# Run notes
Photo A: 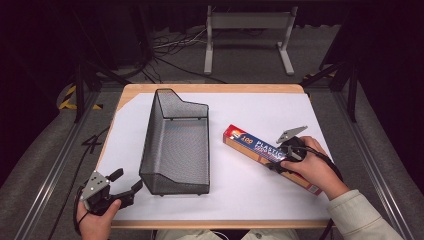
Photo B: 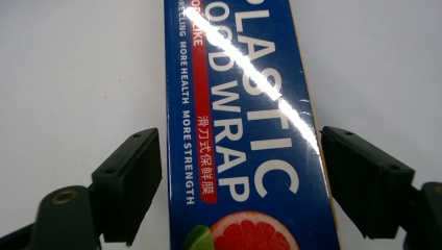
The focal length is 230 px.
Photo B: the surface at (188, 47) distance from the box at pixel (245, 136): 44mm
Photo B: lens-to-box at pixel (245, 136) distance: 83mm
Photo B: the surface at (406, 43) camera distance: 152mm
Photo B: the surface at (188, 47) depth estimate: 93mm
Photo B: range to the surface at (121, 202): 62mm
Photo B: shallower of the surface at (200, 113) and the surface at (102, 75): the surface at (200, 113)
